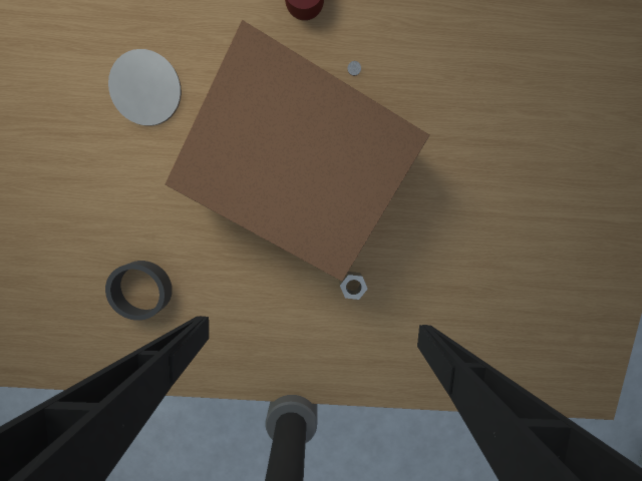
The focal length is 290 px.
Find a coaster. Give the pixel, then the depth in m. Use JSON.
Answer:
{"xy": [144, 87], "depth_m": 0.421}

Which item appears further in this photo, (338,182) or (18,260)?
(18,260)

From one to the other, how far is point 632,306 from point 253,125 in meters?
0.667

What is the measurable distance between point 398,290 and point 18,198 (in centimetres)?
61.9

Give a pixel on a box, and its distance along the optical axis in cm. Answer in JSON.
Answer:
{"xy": [294, 153], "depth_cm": 35.6}

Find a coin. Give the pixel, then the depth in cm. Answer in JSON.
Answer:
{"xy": [354, 68], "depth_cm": 41.9}

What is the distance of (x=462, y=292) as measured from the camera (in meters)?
0.478

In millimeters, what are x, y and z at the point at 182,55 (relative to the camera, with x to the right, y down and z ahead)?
(-201, -268, 418)

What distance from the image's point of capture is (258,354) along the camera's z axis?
49.6 cm

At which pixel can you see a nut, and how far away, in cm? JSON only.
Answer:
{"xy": [356, 292], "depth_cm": 46.5}

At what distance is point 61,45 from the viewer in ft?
1.361

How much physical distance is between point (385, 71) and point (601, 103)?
32.7cm

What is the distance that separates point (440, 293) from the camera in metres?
0.479

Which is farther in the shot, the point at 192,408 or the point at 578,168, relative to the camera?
the point at 192,408

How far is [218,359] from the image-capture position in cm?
49.7

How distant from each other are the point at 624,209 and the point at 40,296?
0.954m

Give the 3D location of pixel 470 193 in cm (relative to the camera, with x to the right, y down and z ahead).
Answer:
(23.5, -7.3, 45.2)

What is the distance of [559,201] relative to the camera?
0.454 m

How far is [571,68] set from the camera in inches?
16.63

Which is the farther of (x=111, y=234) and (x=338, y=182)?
(x=111, y=234)

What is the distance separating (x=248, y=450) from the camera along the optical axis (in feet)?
4.271
